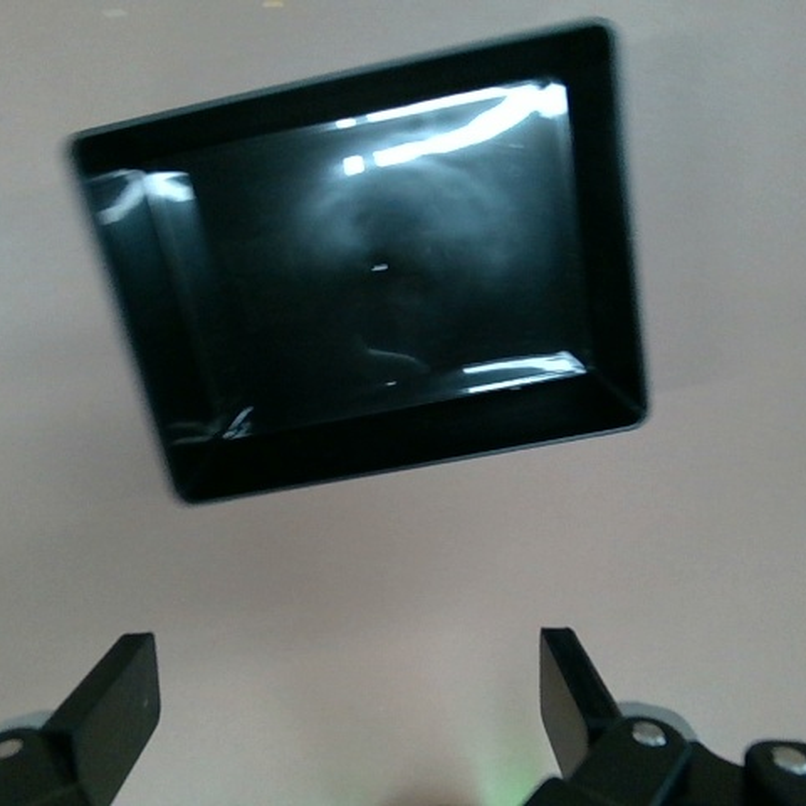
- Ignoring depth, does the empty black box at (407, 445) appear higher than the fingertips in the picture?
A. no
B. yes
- B.
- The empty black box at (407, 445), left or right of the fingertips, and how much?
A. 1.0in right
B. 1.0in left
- A.
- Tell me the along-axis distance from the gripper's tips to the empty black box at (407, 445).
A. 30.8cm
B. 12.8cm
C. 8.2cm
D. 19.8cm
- A.
